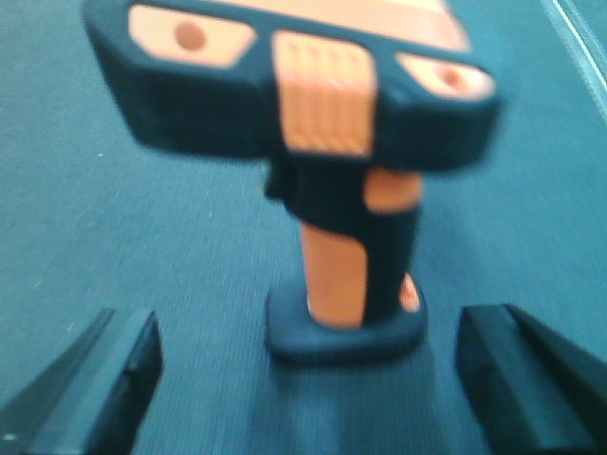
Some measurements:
From the lens, the spot at [318, 355] is about two hundred fifteen millimetres away.
Measured from the camera, the scanner gun at pixel [332, 257] is one hundred seventy-four millimetres away.
In camera coordinates, the spot at [108, 118] has a depth of three hundred seventy-six millimetres.
Straight-line distance, the scanner gun at pixel [332, 257] to the spot at [40, 390]: one hundred eleven millimetres.
The Euclidean distance from the spot at [108, 118] to the spot at [359, 362] measures two hundred seventy-seven millimetres.
